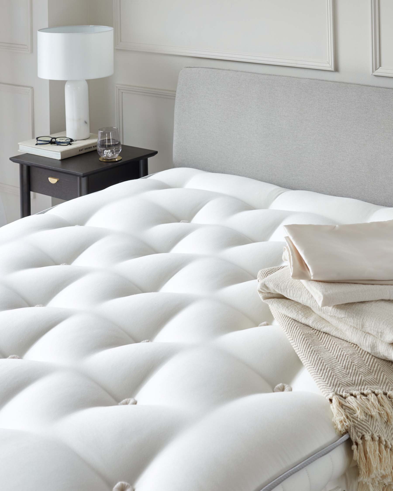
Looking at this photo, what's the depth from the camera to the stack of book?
about 2.94 metres
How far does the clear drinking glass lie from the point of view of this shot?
about 2.89 metres
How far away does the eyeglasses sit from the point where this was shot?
about 3.04 metres
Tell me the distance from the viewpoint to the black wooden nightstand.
about 2.80 metres
